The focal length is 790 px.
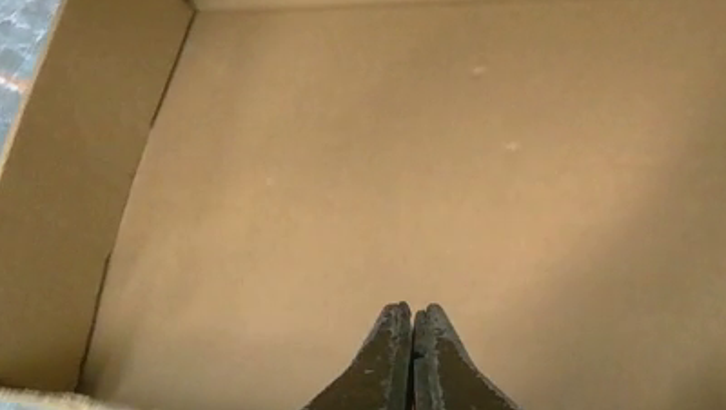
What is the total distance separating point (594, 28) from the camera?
0.284 metres

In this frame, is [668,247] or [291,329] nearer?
[668,247]

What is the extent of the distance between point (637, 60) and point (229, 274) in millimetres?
169

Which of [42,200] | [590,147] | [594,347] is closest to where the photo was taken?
[594,347]

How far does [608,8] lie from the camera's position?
284 millimetres

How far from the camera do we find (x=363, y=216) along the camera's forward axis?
291mm

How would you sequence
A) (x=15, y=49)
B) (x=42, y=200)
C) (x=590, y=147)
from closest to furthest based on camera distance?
(x=590, y=147), (x=42, y=200), (x=15, y=49)

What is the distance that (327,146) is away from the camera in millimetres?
307

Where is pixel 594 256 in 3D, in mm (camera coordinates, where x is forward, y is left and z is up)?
(254, -77, -17)

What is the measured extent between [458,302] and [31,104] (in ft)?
0.536

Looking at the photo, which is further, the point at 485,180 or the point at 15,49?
the point at 15,49

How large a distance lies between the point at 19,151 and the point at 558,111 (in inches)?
7.42

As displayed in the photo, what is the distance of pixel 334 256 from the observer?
11.37 inches

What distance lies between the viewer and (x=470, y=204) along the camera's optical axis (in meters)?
0.277

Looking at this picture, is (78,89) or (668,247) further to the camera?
(78,89)

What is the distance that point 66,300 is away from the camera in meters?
0.303

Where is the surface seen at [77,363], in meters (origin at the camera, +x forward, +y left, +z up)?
(0.309, 0.109, -0.062)

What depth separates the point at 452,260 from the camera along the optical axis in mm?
272

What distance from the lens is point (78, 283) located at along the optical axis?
12.15 inches

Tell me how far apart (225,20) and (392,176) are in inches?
4.48

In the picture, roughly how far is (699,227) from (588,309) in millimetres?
44

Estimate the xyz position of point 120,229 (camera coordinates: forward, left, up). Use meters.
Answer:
(0.327, 0.098, -0.010)

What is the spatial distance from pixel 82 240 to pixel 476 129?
156 millimetres
